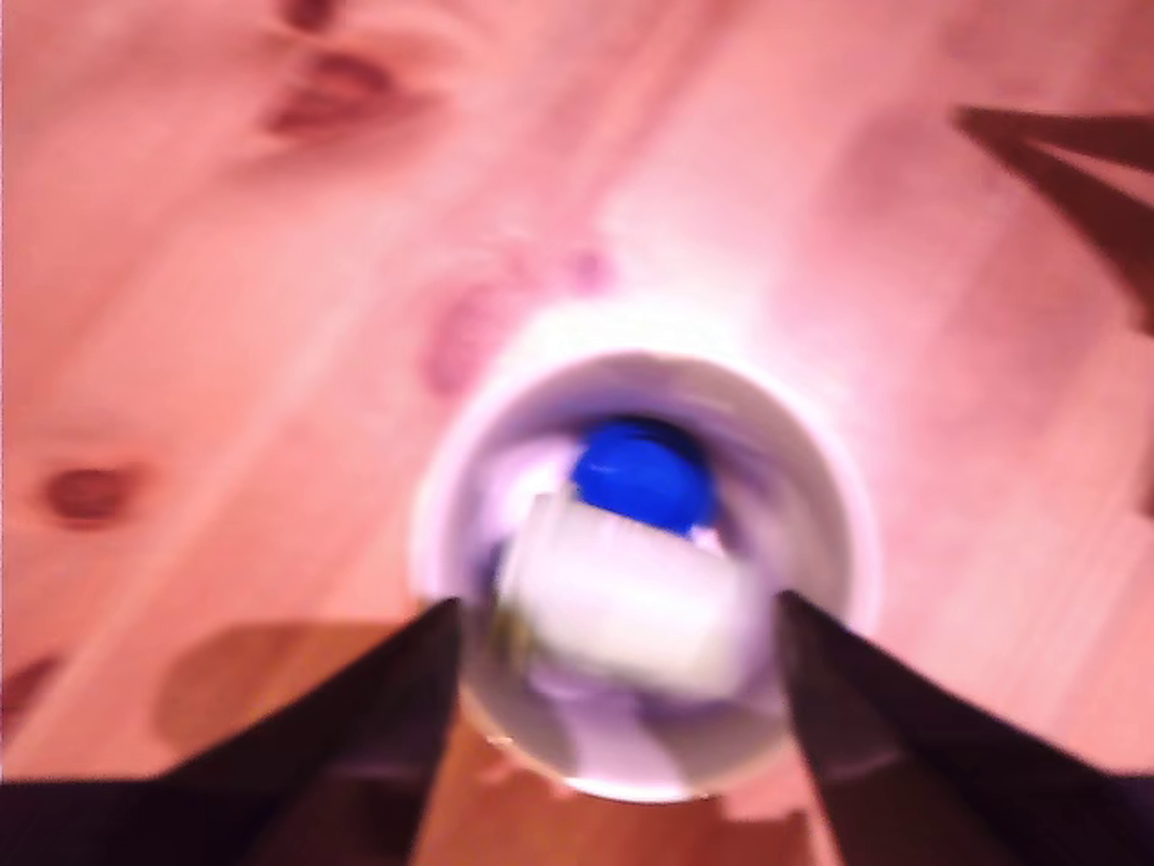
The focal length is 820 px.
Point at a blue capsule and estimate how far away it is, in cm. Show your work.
Location: (642, 473)
Edge pixels: (584, 451), (715, 497)
Span in the image = √((715 - 584)² + (497 - 451)²) = 139 px
Real span ≈ 3.6 cm
Distance = focal length · real span / span in the image = 820 · 3.6 / 139 = 21.2 cm
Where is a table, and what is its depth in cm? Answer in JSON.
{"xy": [217, 273], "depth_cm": 22.8}
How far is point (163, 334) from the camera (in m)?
0.225
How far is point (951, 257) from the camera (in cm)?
23.8
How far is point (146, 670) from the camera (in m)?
0.215
